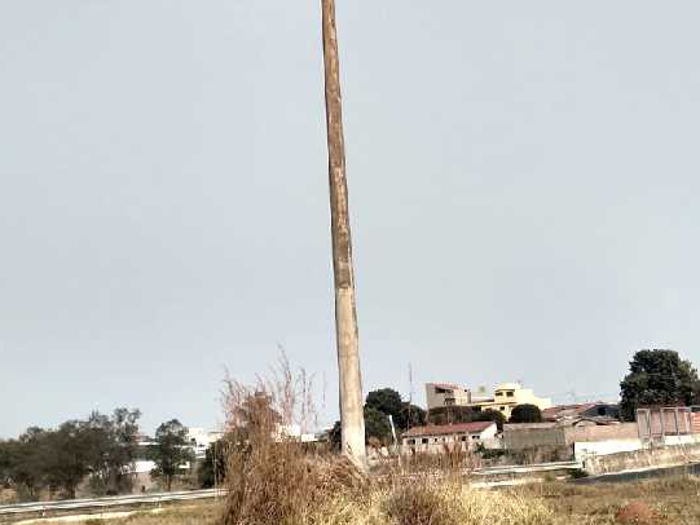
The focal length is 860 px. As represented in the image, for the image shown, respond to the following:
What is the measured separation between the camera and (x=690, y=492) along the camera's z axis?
1576 centimetres

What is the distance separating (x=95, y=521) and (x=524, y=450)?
43086 mm

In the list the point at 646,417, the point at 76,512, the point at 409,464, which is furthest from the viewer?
the point at 646,417

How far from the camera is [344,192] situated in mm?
12958

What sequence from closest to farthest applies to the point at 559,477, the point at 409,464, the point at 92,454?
1. the point at 409,464
2. the point at 559,477
3. the point at 92,454

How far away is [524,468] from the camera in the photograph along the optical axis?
1244 inches

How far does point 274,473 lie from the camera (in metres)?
10.1

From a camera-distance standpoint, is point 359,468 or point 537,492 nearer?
point 359,468

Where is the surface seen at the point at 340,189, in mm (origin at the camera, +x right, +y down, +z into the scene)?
(-139, -1105, 12947)

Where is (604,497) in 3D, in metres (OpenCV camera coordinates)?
(4.63, 4.26, 16.02)

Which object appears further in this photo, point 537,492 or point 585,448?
point 585,448

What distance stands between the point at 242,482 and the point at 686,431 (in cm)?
3273

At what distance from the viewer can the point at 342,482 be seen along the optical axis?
10.5 metres

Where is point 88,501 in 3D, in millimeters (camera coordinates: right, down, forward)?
(-7268, 6620, 24102)

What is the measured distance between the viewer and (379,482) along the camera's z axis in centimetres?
1016

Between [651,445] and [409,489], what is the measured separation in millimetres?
27616

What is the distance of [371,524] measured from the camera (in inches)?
376

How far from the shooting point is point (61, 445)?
59.1 m

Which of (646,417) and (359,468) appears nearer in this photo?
(359,468)

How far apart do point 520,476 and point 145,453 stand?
47.6 metres

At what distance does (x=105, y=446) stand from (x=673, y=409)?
38.7 meters

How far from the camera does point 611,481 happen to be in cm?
2210

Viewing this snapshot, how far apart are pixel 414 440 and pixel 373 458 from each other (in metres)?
0.58
